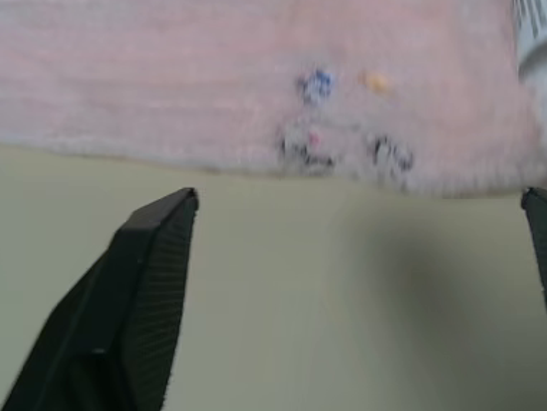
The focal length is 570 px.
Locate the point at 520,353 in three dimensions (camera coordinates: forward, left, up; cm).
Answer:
(17.5, -7.8, -4.7)

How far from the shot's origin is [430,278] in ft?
0.624

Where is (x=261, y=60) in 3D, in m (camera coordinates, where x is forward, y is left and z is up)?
(0.214, 0.004, 0.056)

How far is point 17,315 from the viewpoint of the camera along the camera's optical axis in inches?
9.99

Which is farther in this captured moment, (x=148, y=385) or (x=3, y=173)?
(x=3, y=173)

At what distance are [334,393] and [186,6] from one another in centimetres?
15.9

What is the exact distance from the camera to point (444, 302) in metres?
0.187

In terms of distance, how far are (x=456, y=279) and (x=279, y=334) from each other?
0.068 m

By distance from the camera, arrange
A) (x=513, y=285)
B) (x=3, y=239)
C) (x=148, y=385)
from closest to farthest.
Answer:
1. (x=148, y=385)
2. (x=513, y=285)
3. (x=3, y=239)

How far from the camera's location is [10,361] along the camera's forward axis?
0.825 ft

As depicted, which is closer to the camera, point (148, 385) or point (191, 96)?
point (148, 385)

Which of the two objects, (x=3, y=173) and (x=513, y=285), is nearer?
(x=513, y=285)

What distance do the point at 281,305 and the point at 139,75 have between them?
0.111 m

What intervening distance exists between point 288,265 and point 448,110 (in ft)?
0.265

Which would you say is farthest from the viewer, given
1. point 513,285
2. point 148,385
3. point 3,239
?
point 3,239

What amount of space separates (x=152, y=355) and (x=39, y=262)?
174mm

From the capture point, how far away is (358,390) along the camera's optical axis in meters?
0.198

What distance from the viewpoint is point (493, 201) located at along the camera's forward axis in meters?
0.188

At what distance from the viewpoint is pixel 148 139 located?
23.4 centimetres

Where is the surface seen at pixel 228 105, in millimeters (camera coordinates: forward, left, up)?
(220, 17, 39)

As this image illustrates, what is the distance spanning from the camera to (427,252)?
19.2 centimetres

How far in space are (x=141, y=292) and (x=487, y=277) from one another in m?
0.128

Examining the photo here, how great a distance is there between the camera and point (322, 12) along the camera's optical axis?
208 millimetres
